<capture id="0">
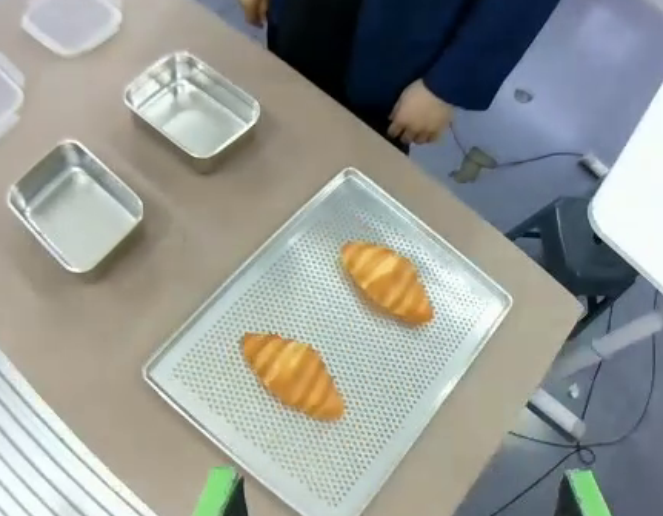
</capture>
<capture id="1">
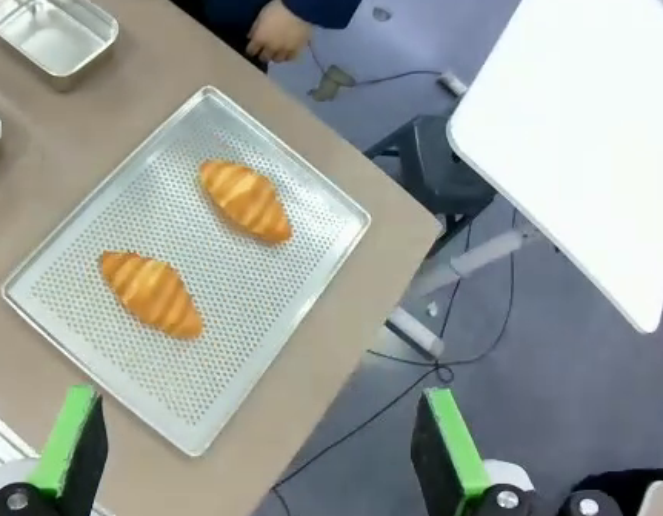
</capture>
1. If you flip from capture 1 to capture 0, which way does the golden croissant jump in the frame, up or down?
down
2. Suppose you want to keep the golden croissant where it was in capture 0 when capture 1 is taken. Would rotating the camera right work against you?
yes
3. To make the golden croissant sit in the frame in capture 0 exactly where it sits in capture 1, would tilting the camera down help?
yes
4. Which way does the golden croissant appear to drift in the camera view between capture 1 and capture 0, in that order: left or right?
right
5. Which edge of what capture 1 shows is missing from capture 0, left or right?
right
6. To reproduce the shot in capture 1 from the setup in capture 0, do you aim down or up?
down
